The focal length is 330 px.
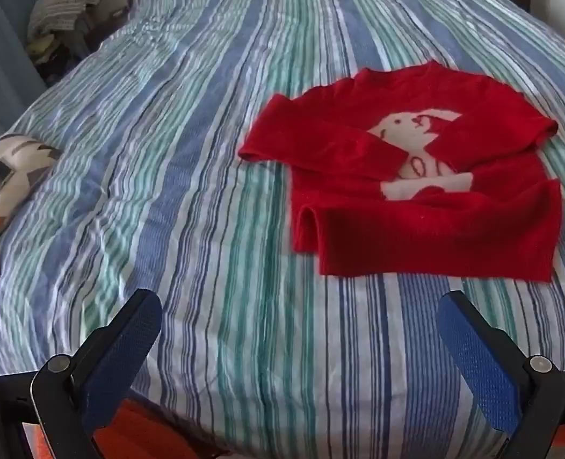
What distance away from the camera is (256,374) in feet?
0.985

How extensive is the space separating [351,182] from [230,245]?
166mm

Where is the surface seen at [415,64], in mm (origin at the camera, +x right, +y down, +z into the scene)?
(249, -307, 530)

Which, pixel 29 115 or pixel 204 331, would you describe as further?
pixel 29 115

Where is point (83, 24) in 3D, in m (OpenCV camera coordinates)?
(-1.367, -1.323, 1.612)

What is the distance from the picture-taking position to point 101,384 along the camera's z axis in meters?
0.071

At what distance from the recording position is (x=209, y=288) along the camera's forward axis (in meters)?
0.361

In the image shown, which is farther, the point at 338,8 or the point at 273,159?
the point at 338,8

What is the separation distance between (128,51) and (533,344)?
1.377 metres

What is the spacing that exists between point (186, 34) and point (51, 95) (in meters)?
0.542

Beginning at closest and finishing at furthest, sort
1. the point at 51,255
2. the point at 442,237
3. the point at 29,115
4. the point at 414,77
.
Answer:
the point at 442,237, the point at 51,255, the point at 414,77, the point at 29,115

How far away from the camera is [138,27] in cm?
123.6

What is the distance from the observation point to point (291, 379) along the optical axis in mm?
291

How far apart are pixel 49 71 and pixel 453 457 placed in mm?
2420

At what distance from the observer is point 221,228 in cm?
41.0

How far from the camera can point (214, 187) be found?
45.4cm

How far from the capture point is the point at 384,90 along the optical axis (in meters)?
0.501

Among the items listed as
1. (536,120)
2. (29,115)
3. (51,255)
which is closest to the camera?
(536,120)

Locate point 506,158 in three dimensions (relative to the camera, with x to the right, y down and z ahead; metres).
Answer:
(0.302, -0.090, 0.366)

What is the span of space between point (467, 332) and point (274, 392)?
0.817ft

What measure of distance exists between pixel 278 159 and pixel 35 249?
1.443ft

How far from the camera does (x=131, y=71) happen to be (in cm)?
85.1

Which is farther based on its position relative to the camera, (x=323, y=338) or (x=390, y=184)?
(x=390, y=184)
